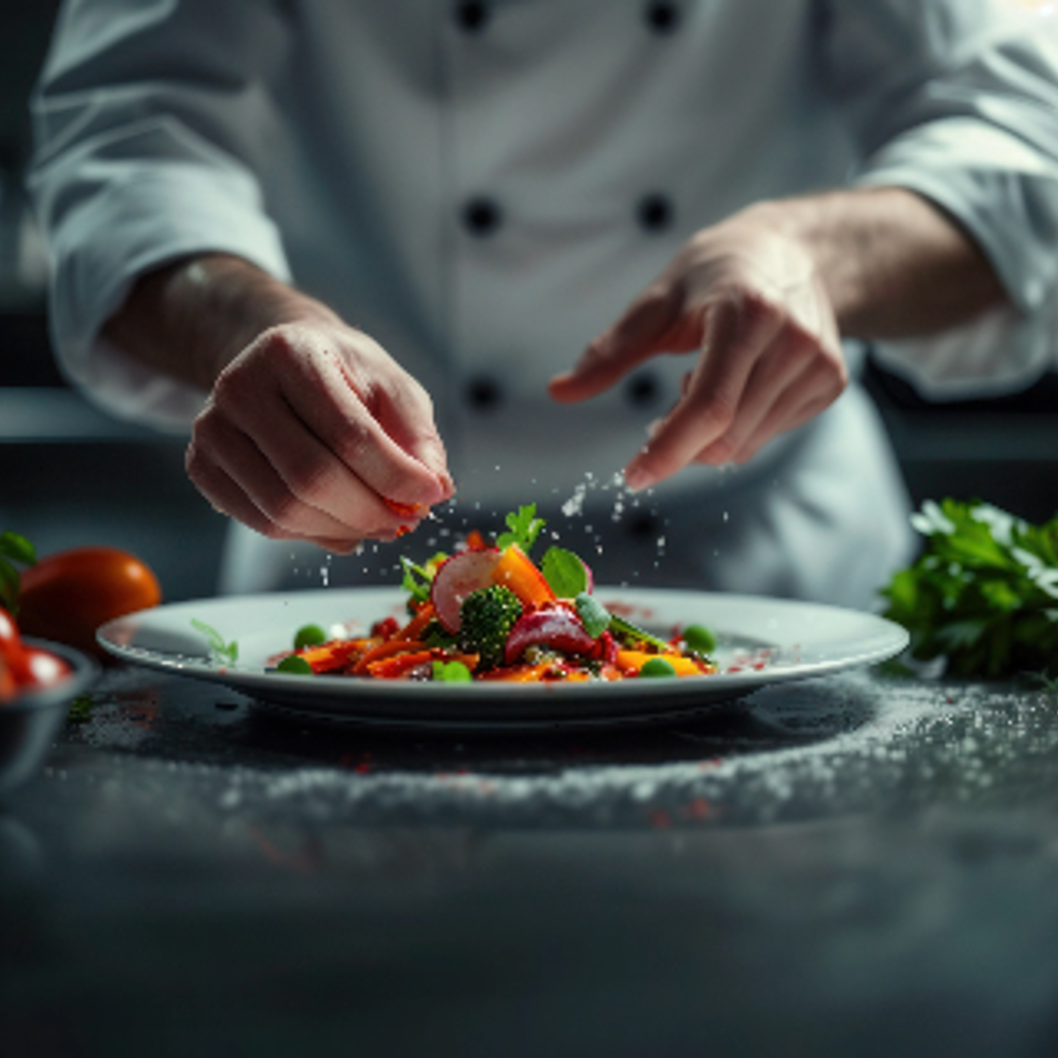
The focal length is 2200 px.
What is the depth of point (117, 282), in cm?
97.3
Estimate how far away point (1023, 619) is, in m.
0.856
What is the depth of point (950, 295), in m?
1.014
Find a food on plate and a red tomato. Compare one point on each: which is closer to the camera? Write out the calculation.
Food on plate: pixel (494, 626), depth ~ 74.9 cm
Red tomato: pixel (84, 593), depth ~ 89.8 cm
Compare the depths: 74.9 < 89.8
Closer to the camera: food on plate
